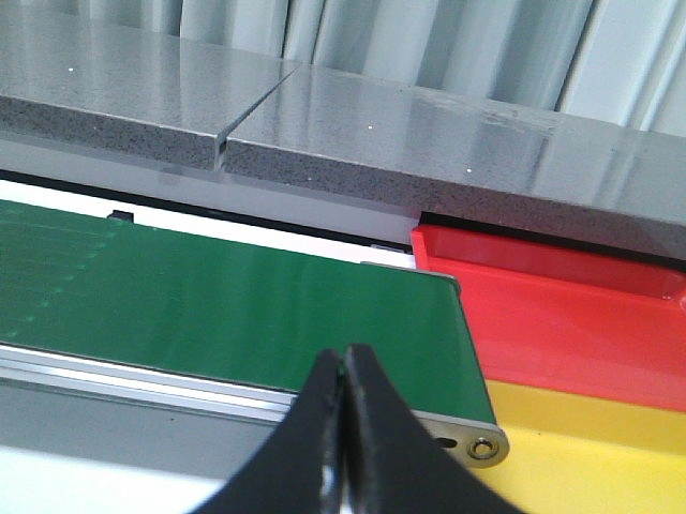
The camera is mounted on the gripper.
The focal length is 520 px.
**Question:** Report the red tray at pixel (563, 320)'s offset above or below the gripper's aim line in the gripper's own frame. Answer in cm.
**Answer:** For the arm to point straight at the red tray at pixel (563, 320), its up/down shift in the gripper's own frame is 16.9 cm down.

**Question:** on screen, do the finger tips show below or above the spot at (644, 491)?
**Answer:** The finger tips appear above the spot at (644, 491) in the photo.

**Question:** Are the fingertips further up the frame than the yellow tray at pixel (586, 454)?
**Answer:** Yes.

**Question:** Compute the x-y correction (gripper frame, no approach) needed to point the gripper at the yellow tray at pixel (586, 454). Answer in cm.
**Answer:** Move the gripper 15.9 cm to the right and 17.8 cm down.

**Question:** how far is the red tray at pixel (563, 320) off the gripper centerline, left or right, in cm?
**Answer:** 20.8 cm to the right or so.

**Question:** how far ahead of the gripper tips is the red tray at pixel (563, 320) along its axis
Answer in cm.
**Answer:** 33.8 cm along the approach axis.

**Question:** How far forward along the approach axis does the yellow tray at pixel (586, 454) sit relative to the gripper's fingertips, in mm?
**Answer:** 175 mm or so.

